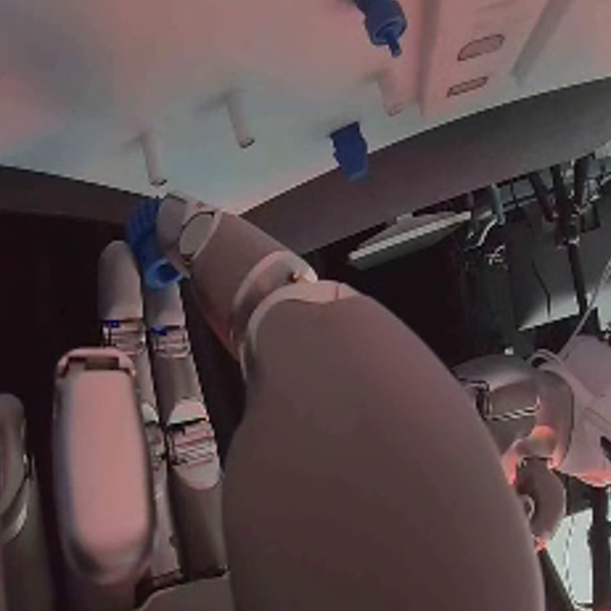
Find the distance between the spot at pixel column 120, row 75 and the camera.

~100 mm

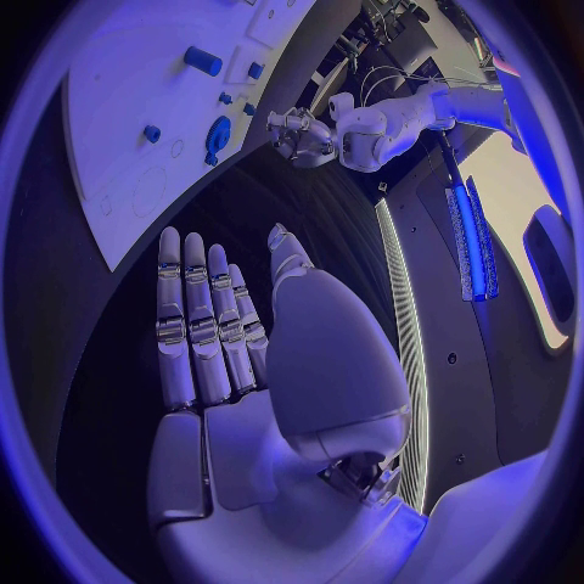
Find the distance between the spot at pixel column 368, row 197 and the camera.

~2577 mm

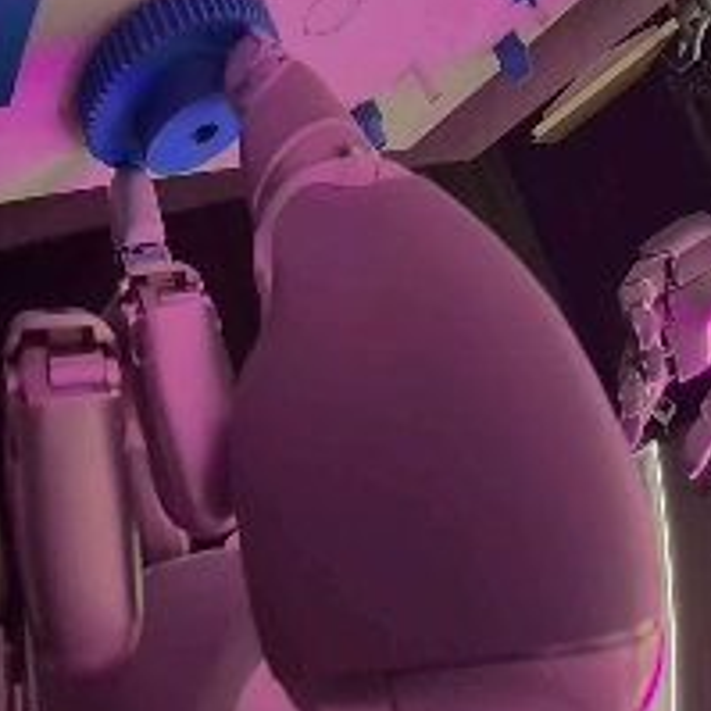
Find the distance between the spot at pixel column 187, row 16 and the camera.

~93 mm

